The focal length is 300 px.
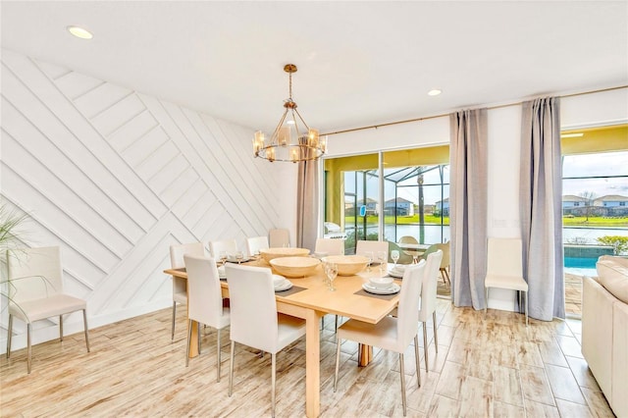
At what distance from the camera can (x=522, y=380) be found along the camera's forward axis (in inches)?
88.2

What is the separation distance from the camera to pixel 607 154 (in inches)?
163

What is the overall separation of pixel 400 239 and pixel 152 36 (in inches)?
162

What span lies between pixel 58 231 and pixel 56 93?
1360 millimetres

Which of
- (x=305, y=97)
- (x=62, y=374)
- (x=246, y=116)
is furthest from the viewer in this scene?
(x=246, y=116)

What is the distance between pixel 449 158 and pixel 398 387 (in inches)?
121

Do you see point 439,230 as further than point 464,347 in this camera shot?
Yes

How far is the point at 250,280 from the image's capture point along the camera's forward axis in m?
1.85

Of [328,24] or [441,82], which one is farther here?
[441,82]

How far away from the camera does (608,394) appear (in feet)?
6.19

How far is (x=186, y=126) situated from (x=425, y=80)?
10.2 feet

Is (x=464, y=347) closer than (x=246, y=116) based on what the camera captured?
Yes

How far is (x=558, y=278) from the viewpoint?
3.48m

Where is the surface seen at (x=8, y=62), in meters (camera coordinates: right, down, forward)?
(-2.73, -1.31, 2.65)

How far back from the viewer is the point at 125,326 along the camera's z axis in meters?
3.27

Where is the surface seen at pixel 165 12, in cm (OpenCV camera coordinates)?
(-105, -139, 209)

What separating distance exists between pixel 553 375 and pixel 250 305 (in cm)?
241

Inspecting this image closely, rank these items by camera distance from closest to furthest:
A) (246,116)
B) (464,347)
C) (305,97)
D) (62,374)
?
(62,374)
(464,347)
(305,97)
(246,116)

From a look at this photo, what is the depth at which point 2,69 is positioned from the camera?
8.60 feet

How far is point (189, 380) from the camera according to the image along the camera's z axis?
2254mm

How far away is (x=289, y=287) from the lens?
2096 millimetres

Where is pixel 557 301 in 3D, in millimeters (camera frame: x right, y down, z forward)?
(2889, 1099, 3506)

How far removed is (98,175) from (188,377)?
2.36m
